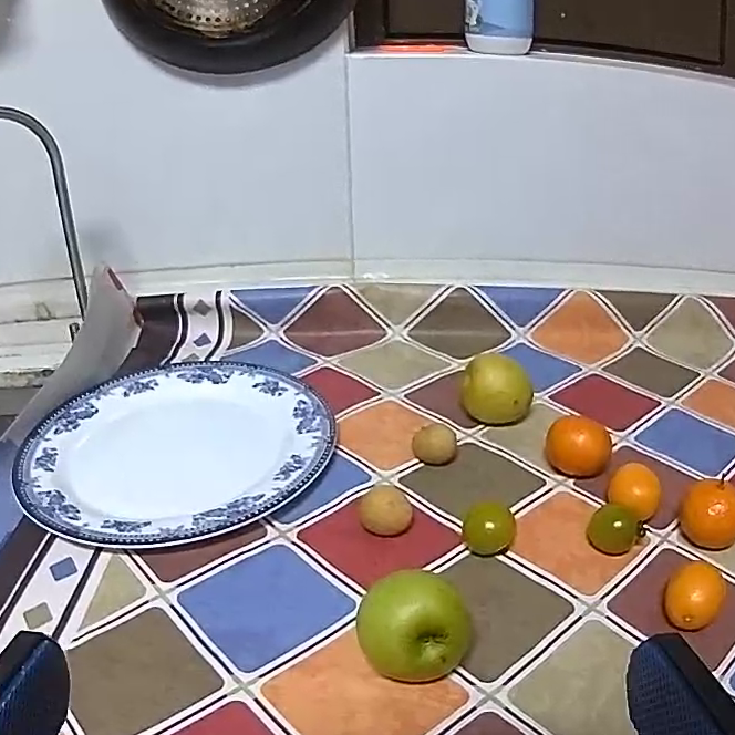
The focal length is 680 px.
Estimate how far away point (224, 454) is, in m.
0.448
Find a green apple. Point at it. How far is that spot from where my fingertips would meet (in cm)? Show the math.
Where the fingertips would meet: pixel (346, 621), depth ≈ 13.1 cm
Green apple: pixel (413, 623), depth ≈ 27.2 cm
Ahead = object depth − fingertip depth = 27.2 − 13.1 = 14.1 cm
Right of the fingertips ≈ 2.7 cm
Down from the fingertips ≈ 3.9 cm
Total distance = √(ahead² + right² + down²) = √(14.1² + 2.7² + 3.9²) = 14.9 cm
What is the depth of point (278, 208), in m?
0.577
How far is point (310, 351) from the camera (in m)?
0.581
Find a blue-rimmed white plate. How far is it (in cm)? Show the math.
Location: (186, 448)
Opposite edges: (13, 487), (333, 421)
Apparent size = √((333 − 13)² + (487 − 421)²) = 327 px
Physical size ≈ 21.9 cm
Distance = focal length × physical size / apparent size = 680 × 21.9 / 327 = 45.5 cm
